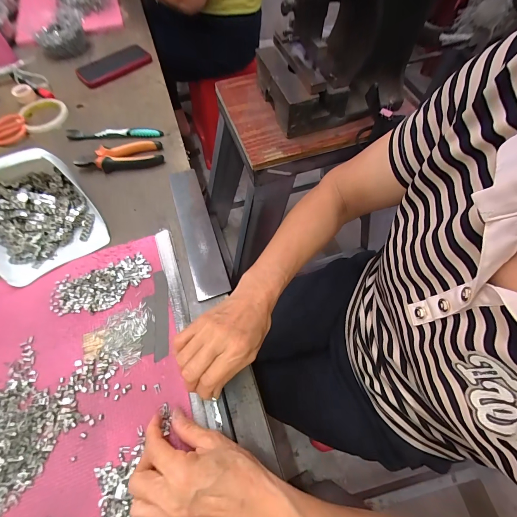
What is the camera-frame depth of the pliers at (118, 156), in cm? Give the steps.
Edge pixels: (73, 162), (162, 149)
Real size across the line of sight ≈ 16.6 cm
Size in pixels = √((162 - 73)² + (162 - 149)²) = 90 px
Focal length ≈ 280 px
Distance from the camera = focal length × real size / size in pixels = 280 × 16.6 / 90 = 51.6 cm
